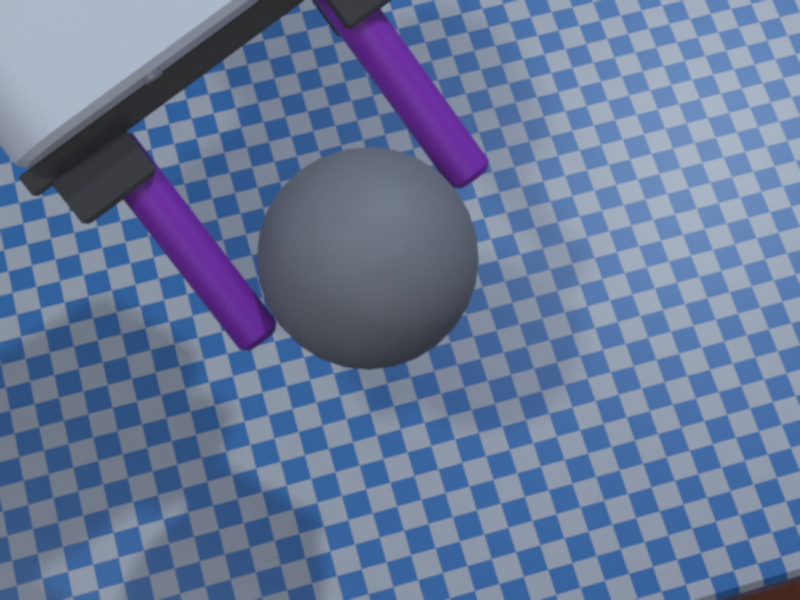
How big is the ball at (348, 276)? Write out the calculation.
Physical size ≈ 5.5 cm
Edge pixels: (290, 335), (445, 180)
Apparent size = √((445 − 290)² + (335 − 180)²) = 219 px
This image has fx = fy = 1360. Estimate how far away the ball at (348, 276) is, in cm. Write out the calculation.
Depth = focal length × physical size / apparent size = 1360 × 5.5 / 219 = 34.2 cm
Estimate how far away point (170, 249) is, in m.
0.333
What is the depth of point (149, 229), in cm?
33.4
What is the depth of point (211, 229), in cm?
47.7
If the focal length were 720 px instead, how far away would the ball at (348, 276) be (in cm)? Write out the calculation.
Depth = focal length × physical size / apparent size = 720 × 5.5 / 219 = 18.1 cm
